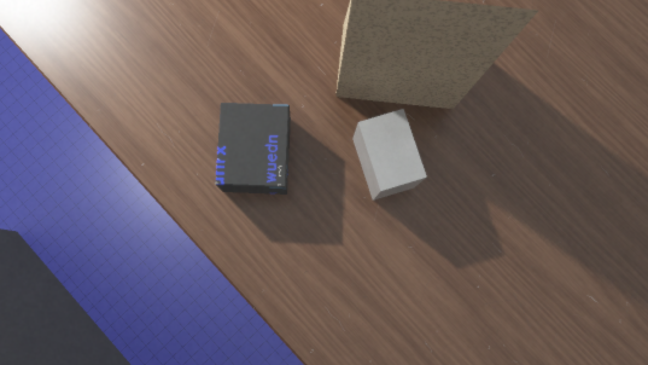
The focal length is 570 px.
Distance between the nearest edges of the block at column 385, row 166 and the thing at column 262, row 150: 51 mm
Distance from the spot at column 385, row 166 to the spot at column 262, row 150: 91 mm
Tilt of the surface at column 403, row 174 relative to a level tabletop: 0°
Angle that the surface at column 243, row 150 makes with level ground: 0°
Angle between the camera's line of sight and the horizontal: 80°
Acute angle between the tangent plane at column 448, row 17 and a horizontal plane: 90°
